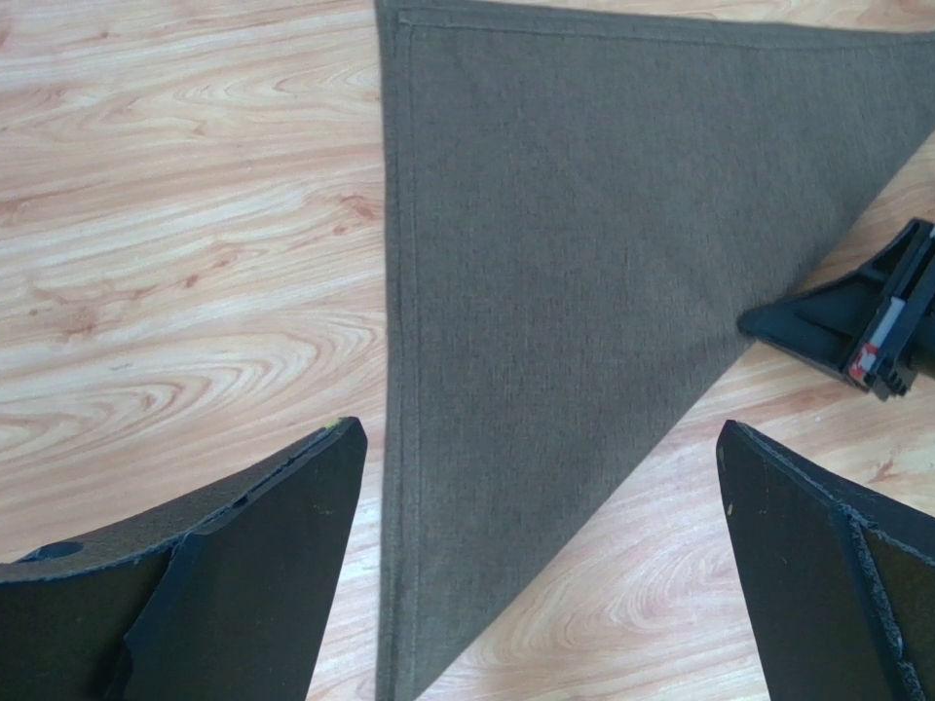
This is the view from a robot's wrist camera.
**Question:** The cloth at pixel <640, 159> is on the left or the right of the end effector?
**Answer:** right

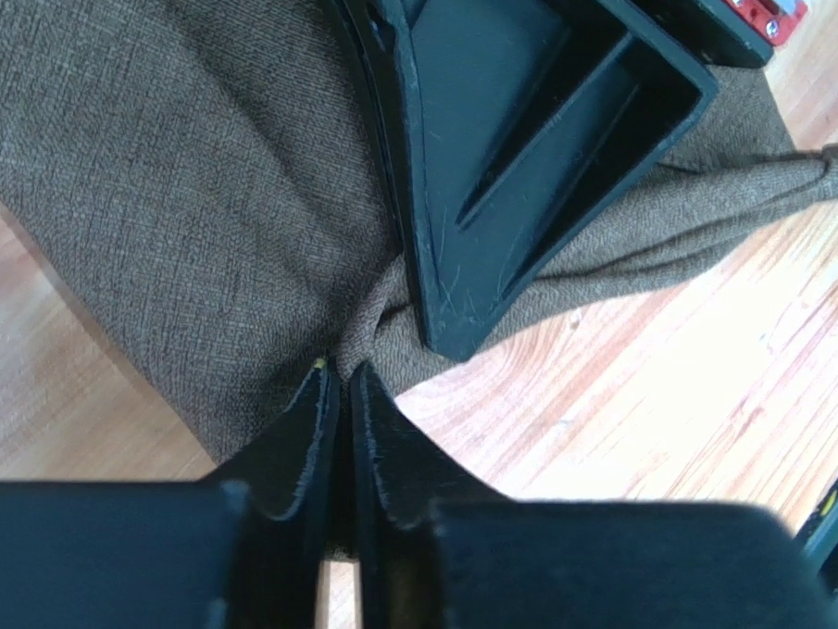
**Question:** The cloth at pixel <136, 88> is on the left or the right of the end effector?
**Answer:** left

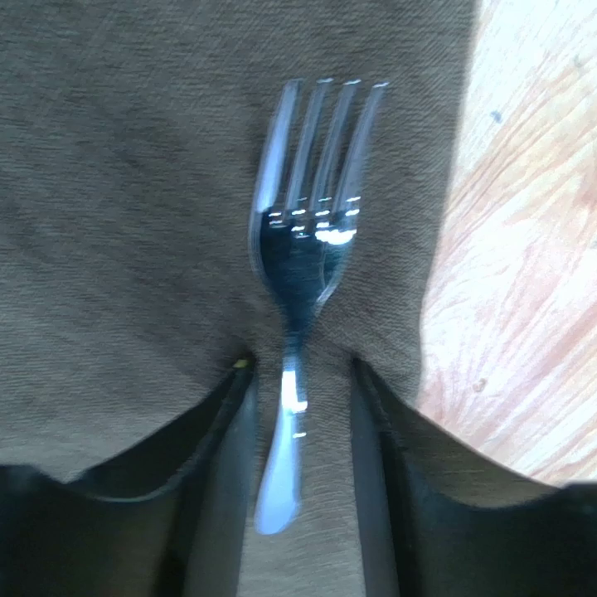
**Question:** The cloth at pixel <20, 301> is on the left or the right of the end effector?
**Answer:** left

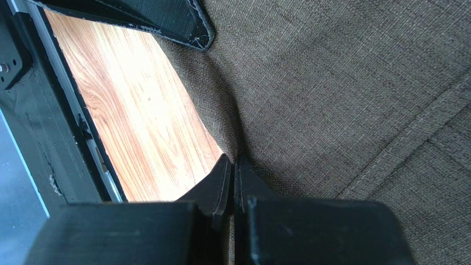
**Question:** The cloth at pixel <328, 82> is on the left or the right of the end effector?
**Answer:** right

